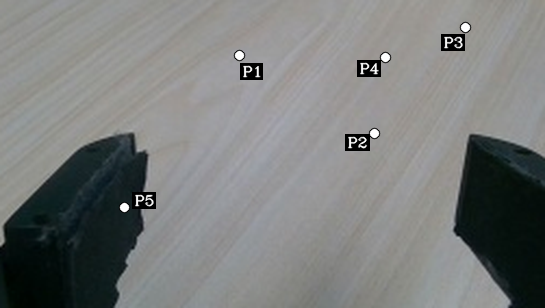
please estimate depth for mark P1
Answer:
~10 inches
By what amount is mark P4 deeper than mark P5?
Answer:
~6 inches
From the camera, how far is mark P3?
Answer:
~11 inches
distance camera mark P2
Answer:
~9 inches
